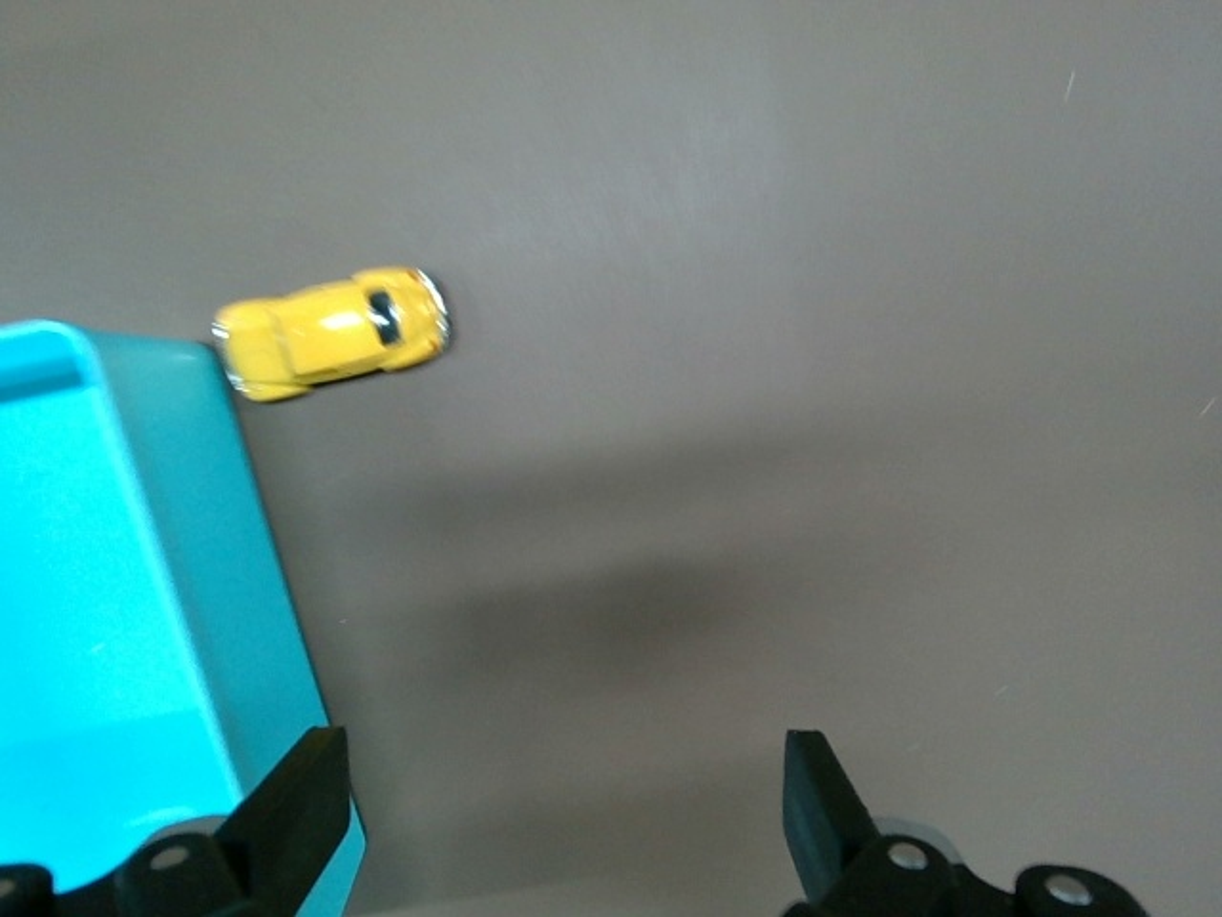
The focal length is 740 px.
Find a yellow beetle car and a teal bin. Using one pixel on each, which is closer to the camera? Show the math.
Yellow beetle car: at (379, 319), depth ≈ 34.2 cm
Teal bin: at (159, 686), depth ≈ 41.1 cm
Compare the depths: 34.2 < 41.1
Closer to the camera: yellow beetle car
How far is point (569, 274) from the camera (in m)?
0.36
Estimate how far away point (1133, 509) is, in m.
0.39
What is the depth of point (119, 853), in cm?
43.1
